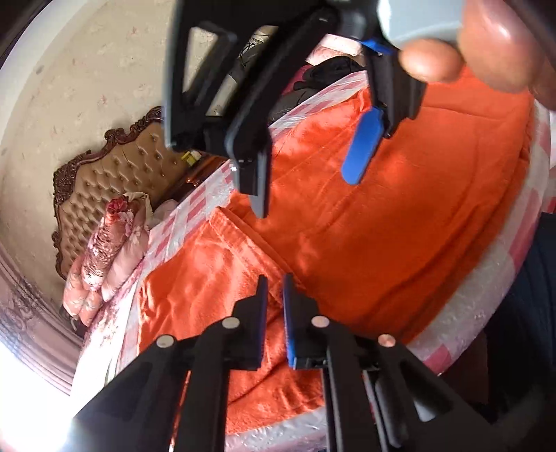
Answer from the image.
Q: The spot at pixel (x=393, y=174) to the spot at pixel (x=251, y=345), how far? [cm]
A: Around 14.4 cm.
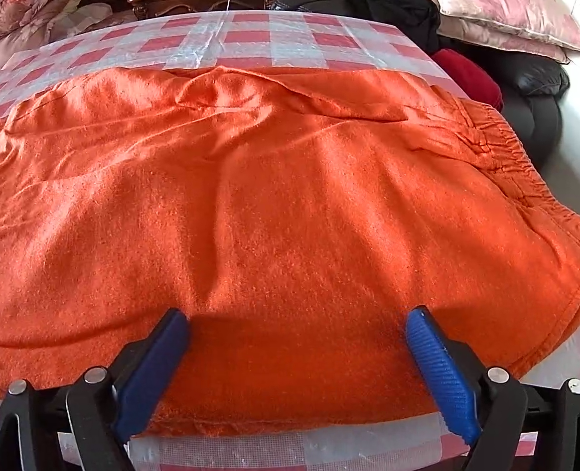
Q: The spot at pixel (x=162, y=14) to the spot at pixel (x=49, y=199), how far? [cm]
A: Around 110.0 cm.
